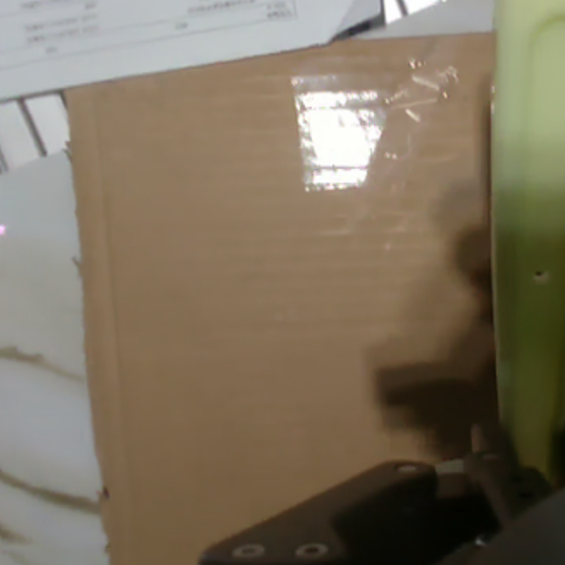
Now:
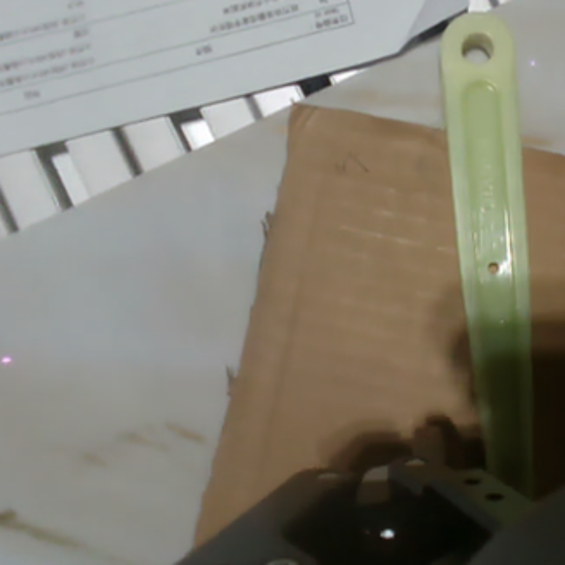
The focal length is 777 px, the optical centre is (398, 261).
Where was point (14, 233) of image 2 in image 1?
[44, 156]
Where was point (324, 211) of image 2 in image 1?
[265, 155]
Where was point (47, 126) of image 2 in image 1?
[63, 74]
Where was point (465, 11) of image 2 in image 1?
[381, 16]
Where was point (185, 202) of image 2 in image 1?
[165, 141]
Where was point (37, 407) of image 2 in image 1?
[55, 279]
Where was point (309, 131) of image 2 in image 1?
[257, 96]
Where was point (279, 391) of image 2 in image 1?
[227, 281]
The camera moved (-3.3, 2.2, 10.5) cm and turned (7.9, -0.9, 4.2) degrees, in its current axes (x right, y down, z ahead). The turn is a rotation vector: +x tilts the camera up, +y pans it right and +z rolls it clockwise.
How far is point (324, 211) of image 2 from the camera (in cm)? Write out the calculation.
Match in image 1: (265, 155)
Lens distortion: small
Without the rotation = (265, 155) rotated by (-7.9, 0.9, -4.2) degrees = (275, 272)
Shift in y = 272 - 211 = 61 px
Pixels from centre = 272 - 261 = 11 px
Depth = (focal length * move down - pixels from centre * move ahead) / shift = (777 * 2.2 - 11 * 10.5) / 61 = (1709.4 - 115.5) / 61 = 1593.9 / 61 = 26.1 cm
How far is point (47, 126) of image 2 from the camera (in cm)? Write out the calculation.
Match in image 1: (63, 74)
Lens distortion: small
Without the rotation = (63, 74) rotated by (-7.9, 0.9, -4.2) degrees = (76, 209)
Shift in y = 209 - 126 = 83 px
Pixels from centre = 209 - 261 = -52 px
Depth = (focal length * move down - pixels from centre * move ahead) / shift = (777 * 2.2 - (-52) * 10.5) / 83 = (1709.4 - (-546)) / 83 = 2255.4 / 83 = 27.2 cm
